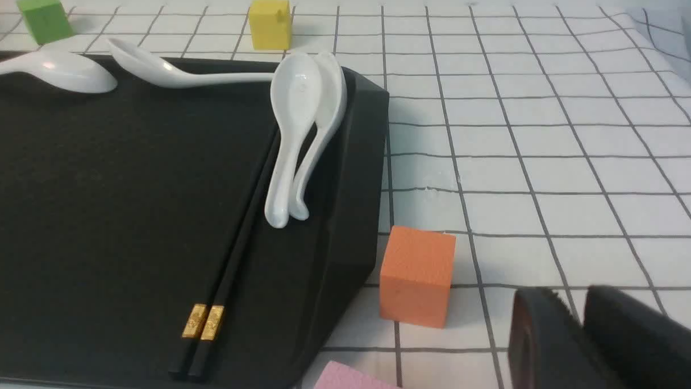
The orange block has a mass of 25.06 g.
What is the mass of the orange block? 25.06 g
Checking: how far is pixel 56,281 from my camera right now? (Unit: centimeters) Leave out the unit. 29.5
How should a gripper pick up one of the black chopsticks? Close the jaws gently across its thin shaft near the middle, keeping clear of the other chopstick beside it.
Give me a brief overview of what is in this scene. A black tray holding white spoons and a pair of black chopsticks sits on a white surface with a dark grid of lines. Several colored blocks lie around the tray, and dark gripper fingers show at the lower right.
